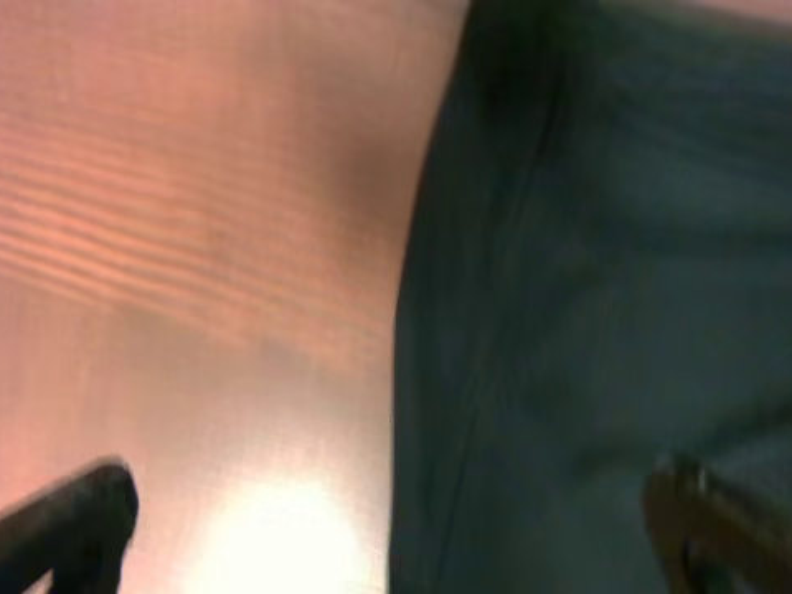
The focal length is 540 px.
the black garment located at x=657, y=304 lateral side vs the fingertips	Right.
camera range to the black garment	29.3 cm.
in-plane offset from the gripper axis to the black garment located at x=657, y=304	Right: 14.6 cm; down: 6.0 cm.
